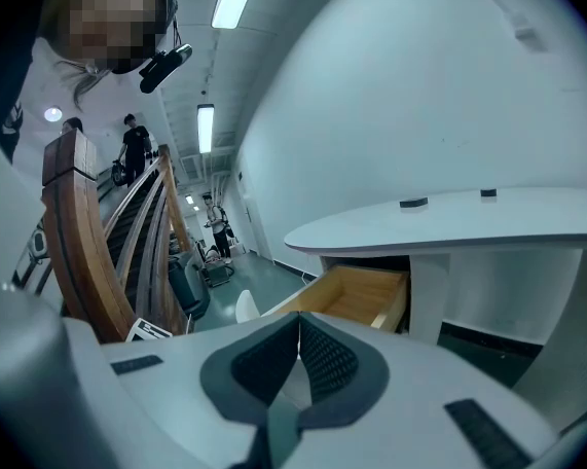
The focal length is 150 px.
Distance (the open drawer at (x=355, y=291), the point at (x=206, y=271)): 2.56 m
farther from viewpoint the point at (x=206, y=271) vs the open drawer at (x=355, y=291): the point at (x=206, y=271)
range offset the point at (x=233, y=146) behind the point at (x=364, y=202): 1.97 m
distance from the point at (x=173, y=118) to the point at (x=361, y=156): 2.71 m
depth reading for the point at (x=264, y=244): 2.99 m
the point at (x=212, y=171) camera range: 3.73 m
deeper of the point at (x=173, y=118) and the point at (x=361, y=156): the point at (x=173, y=118)
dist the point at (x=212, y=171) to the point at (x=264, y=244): 2.58 m
